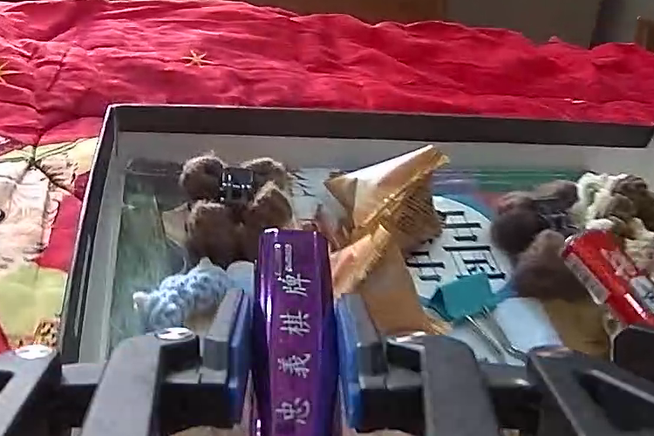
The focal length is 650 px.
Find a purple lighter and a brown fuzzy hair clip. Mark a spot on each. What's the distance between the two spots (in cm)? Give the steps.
Purple lighter: pixel (296, 337), depth ≈ 12.9 cm
Brown fuzzy hair clip: pixel (234, 203), depth ≈ 24.8 cm
Gap in the image plane ≈ 2.9 cm
Depth gap = 24.8 - 12.9 = 11.9 cm
Distance = sqrt(gap in the image plane^2 + depth gap^2) = sqrt(2.9^2 + 11.9^2) = 12.2 cm
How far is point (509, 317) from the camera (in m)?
0.255
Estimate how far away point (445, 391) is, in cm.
8.4
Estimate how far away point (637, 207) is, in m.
0.263
